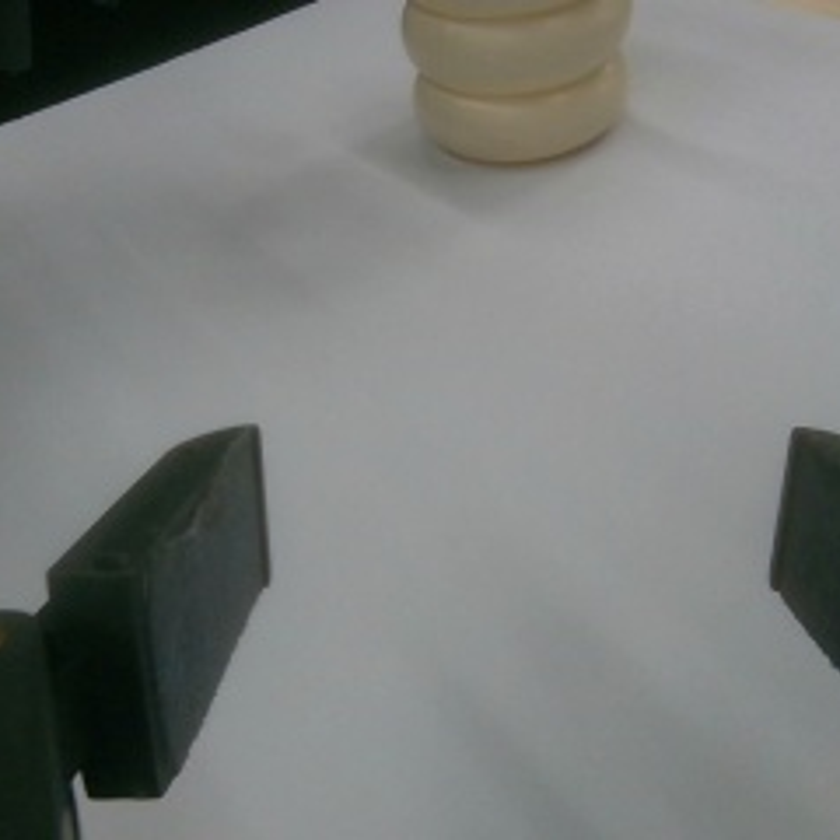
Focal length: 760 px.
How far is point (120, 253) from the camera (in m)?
0.347
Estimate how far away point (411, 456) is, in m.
0.243
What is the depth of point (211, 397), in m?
0.274
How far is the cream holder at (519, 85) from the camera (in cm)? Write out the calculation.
Actual size ≈ 9.4 cm
Edges: (418, 82), (624, 82)
Size in pixels = 624 - 418 = 206 px
Distance from the camera = focal length * actual size / size in pixels = 760 * 9.4 / 206 = 34.7 cm
